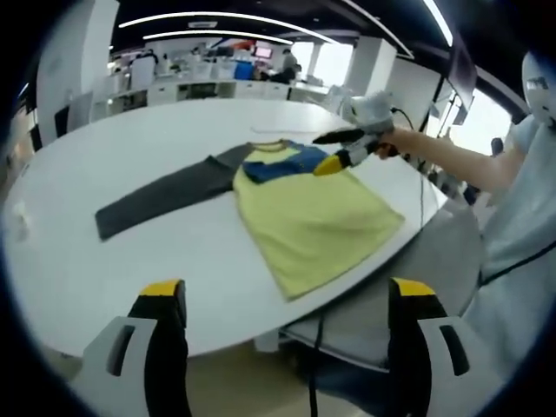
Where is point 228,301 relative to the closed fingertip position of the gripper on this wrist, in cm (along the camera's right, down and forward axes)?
(-7.2, 7.7, 8.4)

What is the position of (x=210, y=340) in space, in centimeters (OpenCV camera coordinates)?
(-8.9, 16.4, 16.2)

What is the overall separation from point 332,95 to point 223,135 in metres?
2.395

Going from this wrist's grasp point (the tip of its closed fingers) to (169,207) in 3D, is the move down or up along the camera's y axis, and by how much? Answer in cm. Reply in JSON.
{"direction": "up", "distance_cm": 4.5}

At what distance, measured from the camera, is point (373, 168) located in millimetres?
617

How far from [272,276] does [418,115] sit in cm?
523.1

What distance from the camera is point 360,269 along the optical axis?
287mm

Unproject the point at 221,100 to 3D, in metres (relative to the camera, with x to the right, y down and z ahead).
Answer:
(-0.388, -0.629, 0.943)

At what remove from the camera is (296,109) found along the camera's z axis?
1.041 meters

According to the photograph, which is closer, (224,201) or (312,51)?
(224,201)

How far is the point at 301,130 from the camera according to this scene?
740 millimetres

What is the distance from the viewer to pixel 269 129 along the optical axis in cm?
67.2

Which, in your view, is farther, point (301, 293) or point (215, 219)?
point (215, 219)

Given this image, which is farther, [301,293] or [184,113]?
[184,113]

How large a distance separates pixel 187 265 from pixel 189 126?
567 millimetres

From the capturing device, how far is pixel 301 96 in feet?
10.172

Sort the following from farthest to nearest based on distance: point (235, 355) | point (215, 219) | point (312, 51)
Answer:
1. point (312, 51)
2. point (215, 219)
3. point (235, 355)

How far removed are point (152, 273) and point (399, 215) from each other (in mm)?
551

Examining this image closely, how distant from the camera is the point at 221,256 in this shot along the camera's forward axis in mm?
256

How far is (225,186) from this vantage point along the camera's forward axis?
1.207ft

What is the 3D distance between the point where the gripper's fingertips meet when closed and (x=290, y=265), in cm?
15.2

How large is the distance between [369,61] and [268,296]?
4.853m

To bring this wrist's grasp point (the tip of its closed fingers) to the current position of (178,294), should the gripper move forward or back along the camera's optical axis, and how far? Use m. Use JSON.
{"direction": "back", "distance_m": 0.045}

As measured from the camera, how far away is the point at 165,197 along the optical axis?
310mm

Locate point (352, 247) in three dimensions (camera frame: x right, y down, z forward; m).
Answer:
(0.125, 0.080, 0.320)

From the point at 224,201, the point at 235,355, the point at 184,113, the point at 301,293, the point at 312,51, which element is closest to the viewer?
the point at 235,355

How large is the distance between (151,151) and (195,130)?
189 millimetres
